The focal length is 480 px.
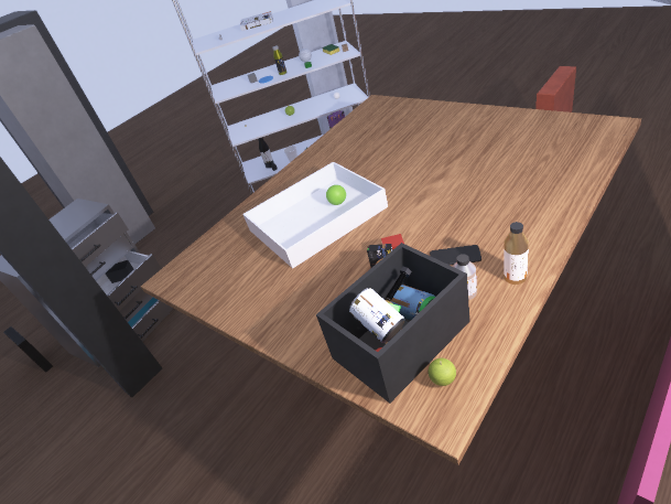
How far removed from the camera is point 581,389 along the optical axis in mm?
1801

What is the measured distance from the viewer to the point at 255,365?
7.333 ft

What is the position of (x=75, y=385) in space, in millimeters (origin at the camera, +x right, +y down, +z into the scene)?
(-1293, 663, 2395)

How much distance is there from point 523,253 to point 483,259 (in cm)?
17.3

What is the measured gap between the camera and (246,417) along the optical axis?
2.036 m

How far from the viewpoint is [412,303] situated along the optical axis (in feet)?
3.869

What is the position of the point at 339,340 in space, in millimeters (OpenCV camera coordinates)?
(10, 200, 1096)

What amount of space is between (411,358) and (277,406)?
1.126m

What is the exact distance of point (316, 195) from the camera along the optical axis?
1800 mm

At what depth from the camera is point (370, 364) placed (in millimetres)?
1037

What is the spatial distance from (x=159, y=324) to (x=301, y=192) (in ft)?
4.277

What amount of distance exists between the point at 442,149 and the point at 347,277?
2.392 ft

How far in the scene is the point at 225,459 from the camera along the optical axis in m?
1.912

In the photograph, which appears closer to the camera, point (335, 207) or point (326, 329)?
point (326, 329)

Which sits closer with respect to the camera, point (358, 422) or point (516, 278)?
point (516, 278)

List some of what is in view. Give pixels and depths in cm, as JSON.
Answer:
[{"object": "bottle", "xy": [516, 255], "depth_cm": 120.6}, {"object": "phone", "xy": [453, 252], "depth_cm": 140.5}, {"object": "can", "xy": [376, 314], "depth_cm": 105.3}]

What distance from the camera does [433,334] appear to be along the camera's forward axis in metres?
1.110

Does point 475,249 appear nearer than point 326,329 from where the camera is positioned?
No
